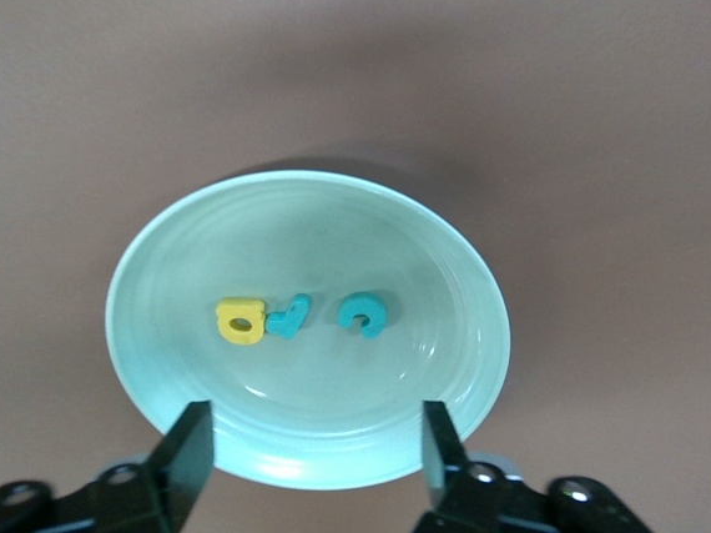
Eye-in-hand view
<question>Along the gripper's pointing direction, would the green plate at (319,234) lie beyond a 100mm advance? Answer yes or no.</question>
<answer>No</answer>
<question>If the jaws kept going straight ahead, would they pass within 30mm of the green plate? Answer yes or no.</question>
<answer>No</answer>
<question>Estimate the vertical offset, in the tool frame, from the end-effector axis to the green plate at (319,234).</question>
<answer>59mm up</answer>
